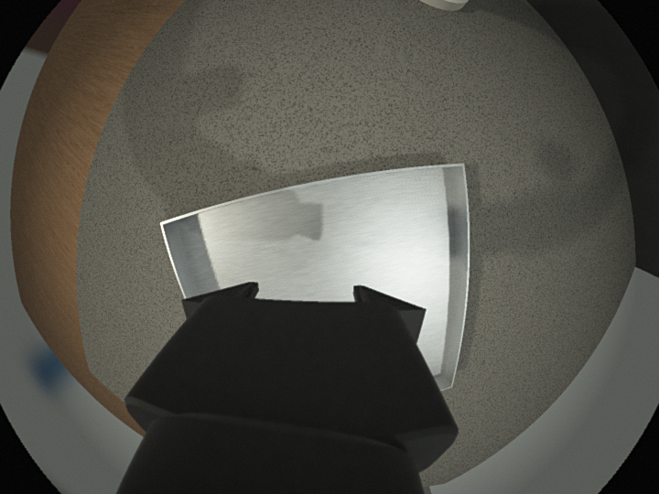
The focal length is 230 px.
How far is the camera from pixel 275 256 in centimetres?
19.5

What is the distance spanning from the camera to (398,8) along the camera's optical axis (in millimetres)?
133

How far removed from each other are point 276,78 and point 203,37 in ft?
0.366

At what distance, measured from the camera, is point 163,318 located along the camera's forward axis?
216 millimetres

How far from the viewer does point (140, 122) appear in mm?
157

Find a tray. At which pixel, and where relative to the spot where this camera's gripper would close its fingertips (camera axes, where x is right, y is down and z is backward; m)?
[342, 247], offset (0.027, -0.026, -0.054)

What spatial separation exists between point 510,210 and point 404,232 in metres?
0.136

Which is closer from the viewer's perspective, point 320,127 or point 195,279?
point 320,127

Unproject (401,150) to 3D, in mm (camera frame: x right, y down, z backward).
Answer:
(62, -83, -177)

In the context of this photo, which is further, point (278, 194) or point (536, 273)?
point (536, 273)

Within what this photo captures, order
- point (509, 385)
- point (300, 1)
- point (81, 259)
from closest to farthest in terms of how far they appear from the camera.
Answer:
1. point (300, 1)
2. point (81, 259)
3. point (509, 385)

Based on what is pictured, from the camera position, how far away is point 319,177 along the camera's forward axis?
0.597 feet

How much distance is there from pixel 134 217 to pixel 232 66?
18.7cm

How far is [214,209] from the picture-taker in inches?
7.20

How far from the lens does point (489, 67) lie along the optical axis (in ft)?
0.489

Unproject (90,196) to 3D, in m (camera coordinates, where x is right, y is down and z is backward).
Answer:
(-0.313, -0.066, -0.172)

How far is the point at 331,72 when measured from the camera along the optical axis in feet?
0.515

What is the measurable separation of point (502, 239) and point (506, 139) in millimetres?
111
